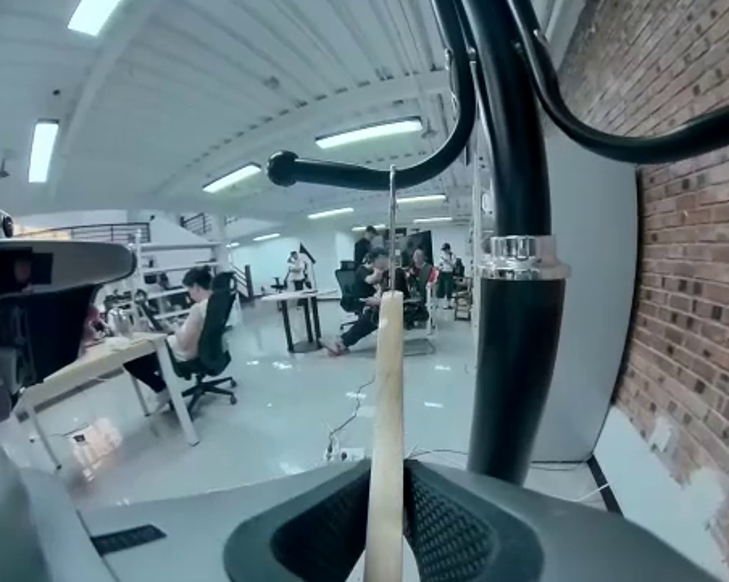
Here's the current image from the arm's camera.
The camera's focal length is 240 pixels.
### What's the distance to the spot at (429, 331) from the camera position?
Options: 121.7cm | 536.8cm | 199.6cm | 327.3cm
327.3cm

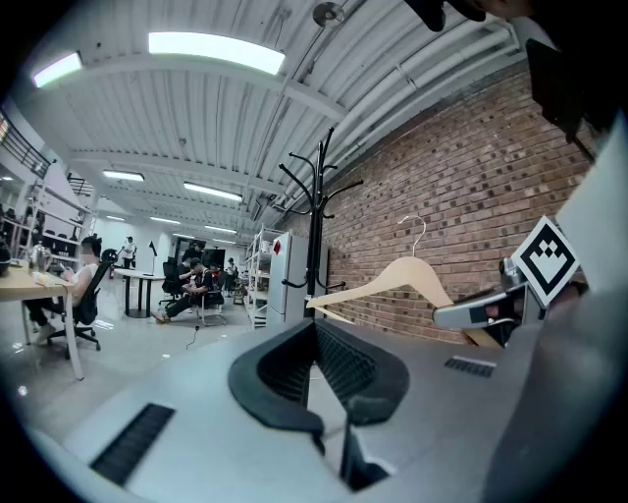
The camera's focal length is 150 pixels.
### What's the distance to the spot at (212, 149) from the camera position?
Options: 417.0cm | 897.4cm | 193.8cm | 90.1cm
193.8cm

